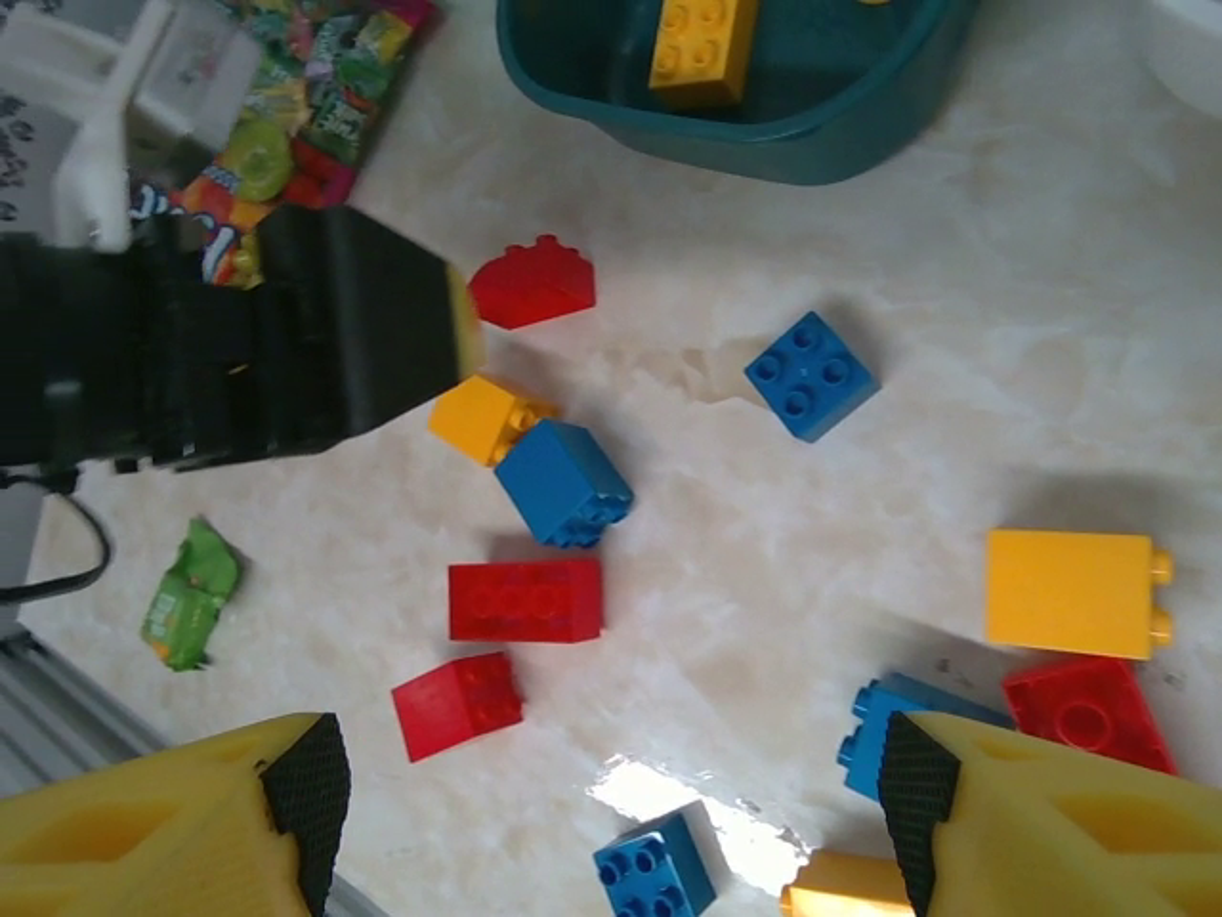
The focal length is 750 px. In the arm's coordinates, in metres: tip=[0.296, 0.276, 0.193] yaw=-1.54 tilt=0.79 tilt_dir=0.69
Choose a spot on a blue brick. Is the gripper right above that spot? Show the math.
Blue brick: pixel (892, 696)
Where the gripper would land: (901, 639)
Gap right in the picture ≈ 0.003 m
Gap up in the picture ≈ -0.013 m
Picture right, in the arm's axes = (cos(yaw), sin(yaw)) = (cos(-1.54), sin(-1.54)) = (0.031, -1.000)
Picture up, in the arm's axes = (-sin(yaw), cos(yaw)) = (1.000, 0.031)
Move = gap right · picture right + gap up · picture up = 0.003 · (0.031, -1.000) + (-0.013) · (1.000, 0.031) = (-0.013, -0.003) m
Goal = tip + move = (0.296, 0.276) + (-0.013, -0.003) = (0.283, 0.273) m
Distance to move = √((-0.013)² + (-0.003)²) = 0.013 m
Lined up (within 0.02 m)? 0.013 < 0.02, so yes
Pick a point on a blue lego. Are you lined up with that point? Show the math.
Blue lego: pixel (808, 377)
Where the gripper would land: (901, 639)
Gap right in the picture ≈ -0.020 m
Gap up in the picture ≈ 0.087 m
Picture right, in the arm's axes = (cos(yaw), sin(yaw)) = (cos(-1.54), sin(-1.54)) = (0.031, -1.000)
Picture up, in the arm's axes = (-sin(yaw), cos(yaw)) = (1.000, 0.031)
Move = gap right · picture right + gap up · picture up = -0.020 · (0.031, -1.000) + 0.087 · (1.000, 0.031) = (0.086, 0.023) m
Goal = tip + move = (0.296, 0.276) + (0.086, 0.023) = (0.382, 0.299) m
Distance to move = √(0.086² + 0.023²) = 0.089 m
Lined up (within 0.02 m)? 0.089 ≥ 0.02, so no
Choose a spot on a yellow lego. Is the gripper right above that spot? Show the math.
Yellow lego: pixel (1066, 591)
Where the gripper would land: (901, 639)
Gap right in the picture ≈ 0.049 m
Gap up in the picture ≈ 0.017 m
Picture right, in the arm's axes = (cos(yaw), sin(yaw)) = (cos(-1.54), sin(-1.54)) = (0.031, -1.000)
Picture up, in the arm's axes = (-sin(yaw), cos(yaw)) = (1.000, 0.031)
Move = gap right · picture right + gap up · picture up = 0.049 · (0.031, -1.000) + 0.017 · (1.000, 0.031) = (0.019, -0.048) m
Goal = tip + move = (0.296, 0.276) + (0.019, -0.048) = (0.315, 0.228) m
Distance to move = √(0.019² + (-0.048)²) = 0.052 m
Lined up (within 0.02 m)? 0.052 ≥ 0.02, so no
